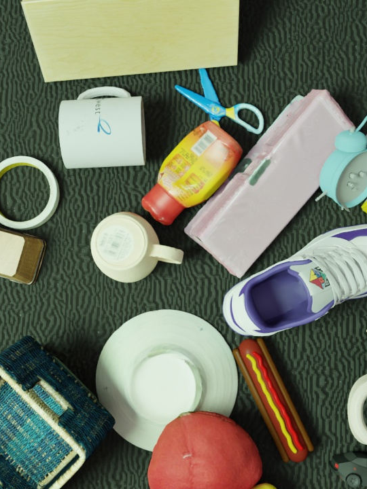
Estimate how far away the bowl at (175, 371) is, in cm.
74.7
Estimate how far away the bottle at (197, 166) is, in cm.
76.4
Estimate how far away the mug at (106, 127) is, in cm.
77.7
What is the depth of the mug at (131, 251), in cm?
74.1
